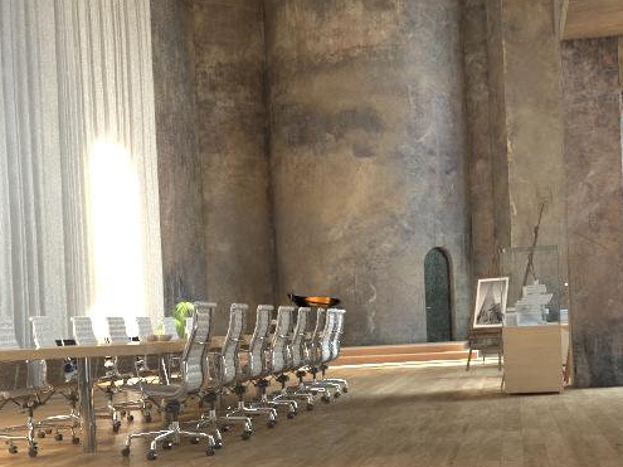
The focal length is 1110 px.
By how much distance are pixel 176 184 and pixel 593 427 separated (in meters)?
18.4

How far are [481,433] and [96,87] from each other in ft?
45.8

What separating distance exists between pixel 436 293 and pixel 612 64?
14708 mm

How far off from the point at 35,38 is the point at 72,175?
2.33 m

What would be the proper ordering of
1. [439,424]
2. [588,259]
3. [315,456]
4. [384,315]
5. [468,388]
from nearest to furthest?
[315,456]
[439,424]
[588,259]
[468,388]
[384,315]

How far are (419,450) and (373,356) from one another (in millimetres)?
16766

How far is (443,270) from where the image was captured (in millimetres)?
27046

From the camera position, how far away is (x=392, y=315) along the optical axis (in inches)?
1033

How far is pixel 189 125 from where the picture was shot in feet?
87.9

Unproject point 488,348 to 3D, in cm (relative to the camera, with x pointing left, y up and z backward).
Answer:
(-283, -183, -1763)

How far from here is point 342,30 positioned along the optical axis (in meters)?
26.9

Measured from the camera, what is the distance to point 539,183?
1942cm

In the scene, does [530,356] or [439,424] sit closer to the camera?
[439,424]

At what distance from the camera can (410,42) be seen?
27.0 metres

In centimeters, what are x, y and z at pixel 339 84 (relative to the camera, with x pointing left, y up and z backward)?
(-65, 349, -2683)

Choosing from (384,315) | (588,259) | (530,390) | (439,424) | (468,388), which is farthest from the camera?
(384,315)

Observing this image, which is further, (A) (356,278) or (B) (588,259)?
(A) (356,278)

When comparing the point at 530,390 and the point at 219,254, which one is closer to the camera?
the point at 530,390

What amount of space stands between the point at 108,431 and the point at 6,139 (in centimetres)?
817

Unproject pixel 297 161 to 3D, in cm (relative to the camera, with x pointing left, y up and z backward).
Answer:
(35, 172, -2737)

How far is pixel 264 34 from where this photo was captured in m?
29.0

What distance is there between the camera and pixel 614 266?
1235 centimetres

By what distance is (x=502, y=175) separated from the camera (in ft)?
89.6
